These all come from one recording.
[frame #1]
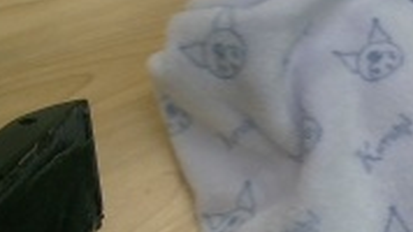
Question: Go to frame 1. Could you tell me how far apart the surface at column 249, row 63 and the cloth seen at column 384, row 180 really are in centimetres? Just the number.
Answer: 6.6

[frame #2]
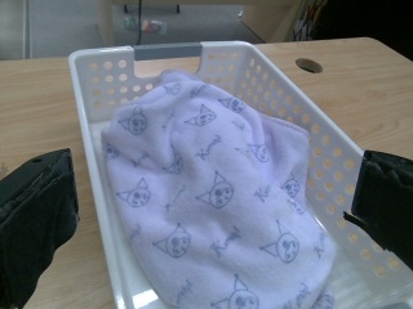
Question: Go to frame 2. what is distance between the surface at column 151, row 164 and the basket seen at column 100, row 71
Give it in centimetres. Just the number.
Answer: 11.6

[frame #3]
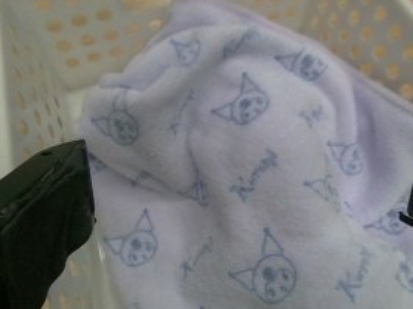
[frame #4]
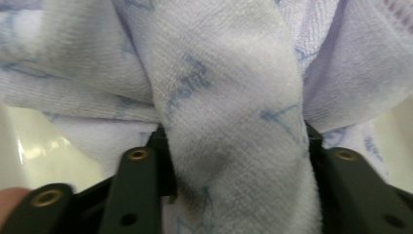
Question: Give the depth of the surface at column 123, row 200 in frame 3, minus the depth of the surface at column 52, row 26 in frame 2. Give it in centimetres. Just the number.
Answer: -158.7

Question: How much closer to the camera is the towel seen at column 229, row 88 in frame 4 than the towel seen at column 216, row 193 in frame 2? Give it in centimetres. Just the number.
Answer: 16.8

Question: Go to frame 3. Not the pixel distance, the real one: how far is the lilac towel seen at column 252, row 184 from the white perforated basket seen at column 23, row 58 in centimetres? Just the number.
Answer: 13.9

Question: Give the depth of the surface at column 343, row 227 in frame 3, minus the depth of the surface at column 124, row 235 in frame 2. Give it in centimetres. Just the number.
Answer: -9.7

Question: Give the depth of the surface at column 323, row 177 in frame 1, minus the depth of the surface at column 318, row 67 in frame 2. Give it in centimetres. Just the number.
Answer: -34.1

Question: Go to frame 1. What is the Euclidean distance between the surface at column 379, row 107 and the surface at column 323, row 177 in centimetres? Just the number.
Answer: 3.7

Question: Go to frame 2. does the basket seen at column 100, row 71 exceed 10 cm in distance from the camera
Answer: Yes.

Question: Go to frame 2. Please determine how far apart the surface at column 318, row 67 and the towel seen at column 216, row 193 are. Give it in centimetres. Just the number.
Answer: 40.1

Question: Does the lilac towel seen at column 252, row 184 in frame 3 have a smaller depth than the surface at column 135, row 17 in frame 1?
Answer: Yes.

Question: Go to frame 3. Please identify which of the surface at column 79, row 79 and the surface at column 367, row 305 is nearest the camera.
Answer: surface at column 367, row 305

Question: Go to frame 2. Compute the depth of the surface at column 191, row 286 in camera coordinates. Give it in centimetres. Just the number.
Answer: 19.2

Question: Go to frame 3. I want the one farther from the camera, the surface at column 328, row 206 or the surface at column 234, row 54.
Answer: surface at column 234, row 54

